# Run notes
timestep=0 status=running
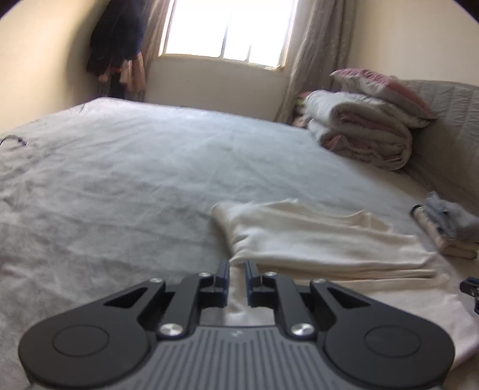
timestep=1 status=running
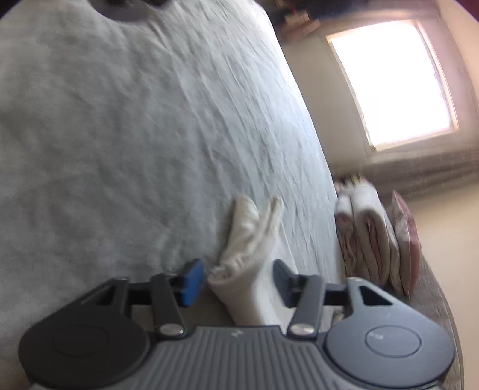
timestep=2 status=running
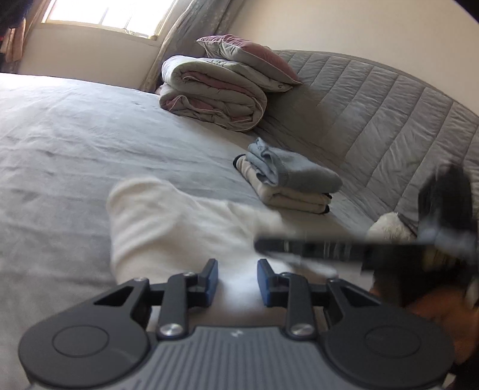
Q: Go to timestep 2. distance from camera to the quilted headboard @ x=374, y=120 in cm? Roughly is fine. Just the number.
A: 71
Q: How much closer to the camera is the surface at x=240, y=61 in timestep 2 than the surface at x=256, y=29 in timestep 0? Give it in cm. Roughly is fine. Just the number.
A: 99
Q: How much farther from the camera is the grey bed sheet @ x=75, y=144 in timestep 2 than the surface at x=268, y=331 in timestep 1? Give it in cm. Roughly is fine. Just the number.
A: 24
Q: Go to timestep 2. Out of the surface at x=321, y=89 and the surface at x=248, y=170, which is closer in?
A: surface at x=248, y=170
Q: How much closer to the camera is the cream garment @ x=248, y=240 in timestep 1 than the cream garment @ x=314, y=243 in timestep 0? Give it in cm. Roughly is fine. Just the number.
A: 8
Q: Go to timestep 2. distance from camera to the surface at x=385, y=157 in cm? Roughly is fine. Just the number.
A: 66
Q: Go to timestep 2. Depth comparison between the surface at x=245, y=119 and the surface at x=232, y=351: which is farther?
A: surface at x=245, y=119
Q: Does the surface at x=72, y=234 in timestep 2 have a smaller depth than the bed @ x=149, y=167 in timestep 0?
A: yes
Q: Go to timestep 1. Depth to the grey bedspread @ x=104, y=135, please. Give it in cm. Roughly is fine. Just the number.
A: 11
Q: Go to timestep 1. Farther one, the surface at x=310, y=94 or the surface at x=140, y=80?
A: surface at x=310, y=94
